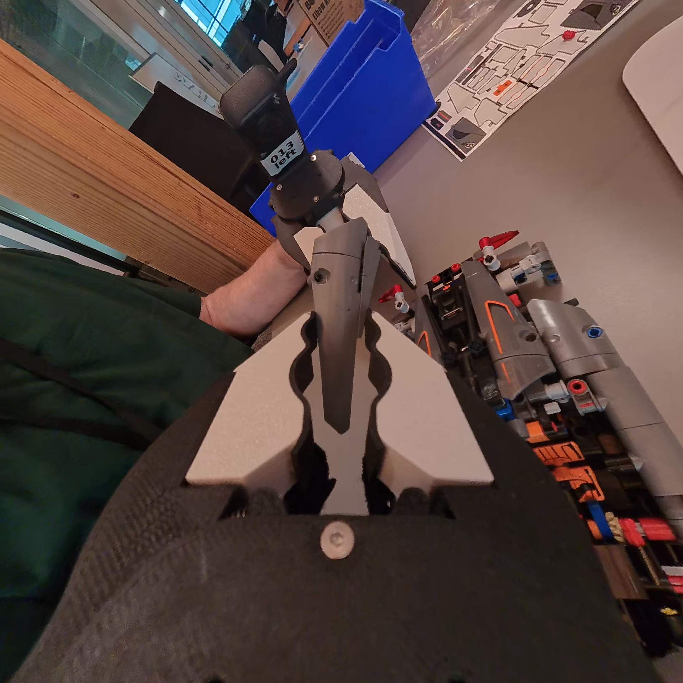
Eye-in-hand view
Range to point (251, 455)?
6.7 centimetres
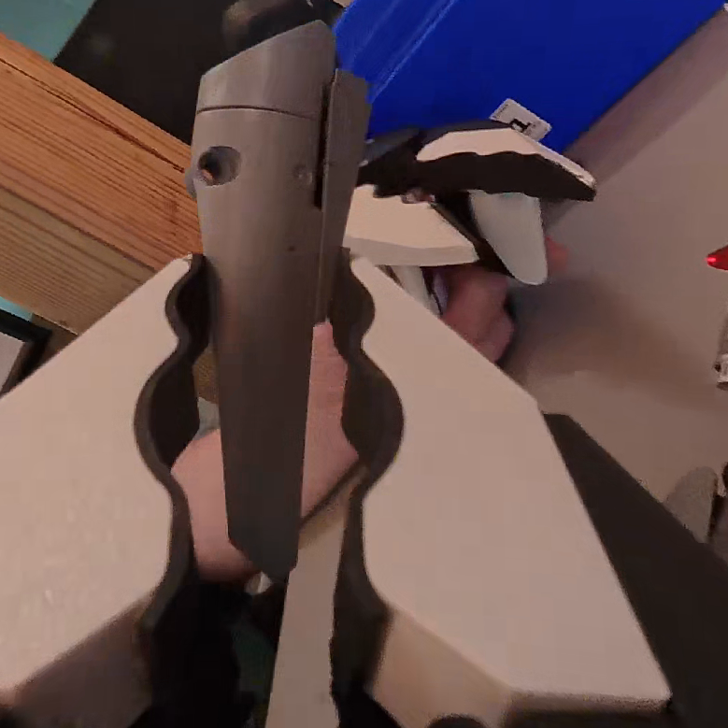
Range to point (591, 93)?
38.2 centimetres
